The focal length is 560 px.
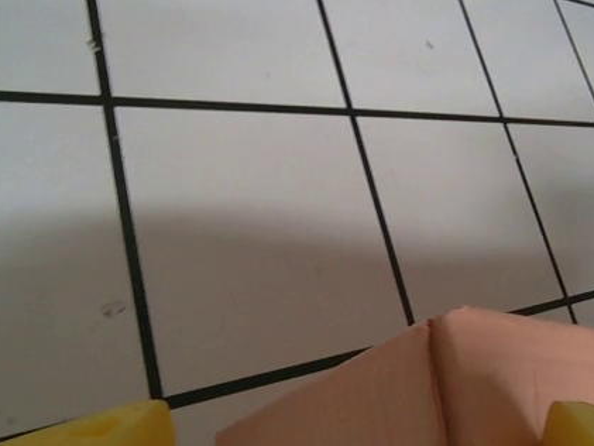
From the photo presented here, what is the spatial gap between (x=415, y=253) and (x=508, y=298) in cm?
5.4

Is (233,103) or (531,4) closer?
(233,103)

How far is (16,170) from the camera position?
172mm

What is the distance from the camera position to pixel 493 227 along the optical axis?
257mm

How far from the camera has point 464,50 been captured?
29.6 cm

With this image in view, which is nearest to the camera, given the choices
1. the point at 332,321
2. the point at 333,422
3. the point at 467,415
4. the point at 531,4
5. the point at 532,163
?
the point at 467,415

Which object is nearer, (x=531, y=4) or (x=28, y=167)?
(x=28, y=167)

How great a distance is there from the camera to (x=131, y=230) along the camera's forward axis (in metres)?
0.18

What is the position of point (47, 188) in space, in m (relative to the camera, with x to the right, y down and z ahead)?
(-0.074, -0.010, 0.174)

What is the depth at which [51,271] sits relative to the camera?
0.544 feet

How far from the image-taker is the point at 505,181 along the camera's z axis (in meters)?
0.27

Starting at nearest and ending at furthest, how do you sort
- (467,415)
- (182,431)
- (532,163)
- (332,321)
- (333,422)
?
(467,415)
(333,422)
(182,431)
(332,321)
(532,163)

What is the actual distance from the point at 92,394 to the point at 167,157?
0.260 feet

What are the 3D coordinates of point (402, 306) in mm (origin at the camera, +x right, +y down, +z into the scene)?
(42, 33, 218)

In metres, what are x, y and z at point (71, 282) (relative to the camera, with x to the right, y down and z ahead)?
(-0.065, 0.017, 0.167)

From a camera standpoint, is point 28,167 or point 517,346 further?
point 28,167

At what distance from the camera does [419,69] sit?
27.2 cm

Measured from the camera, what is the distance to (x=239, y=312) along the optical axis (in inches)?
7.35

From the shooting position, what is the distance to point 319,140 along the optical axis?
228 mm

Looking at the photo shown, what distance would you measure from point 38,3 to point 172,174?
0.07 m

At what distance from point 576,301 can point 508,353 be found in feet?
0.68

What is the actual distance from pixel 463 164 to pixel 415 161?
3.0cm

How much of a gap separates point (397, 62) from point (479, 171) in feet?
0.22
